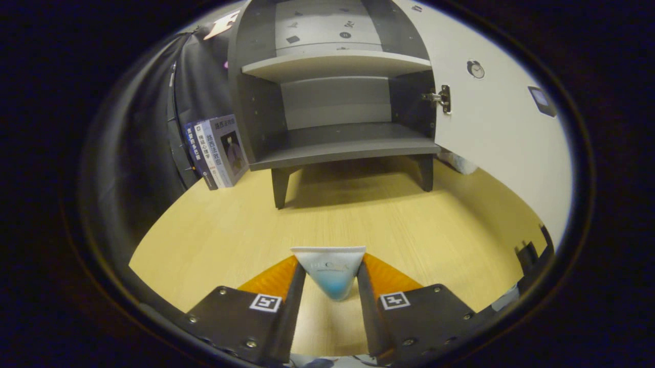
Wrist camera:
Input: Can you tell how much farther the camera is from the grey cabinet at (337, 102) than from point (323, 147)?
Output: 0.152 m
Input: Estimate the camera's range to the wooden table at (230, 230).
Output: 0.303 m
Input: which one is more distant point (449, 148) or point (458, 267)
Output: Point (449, 148)
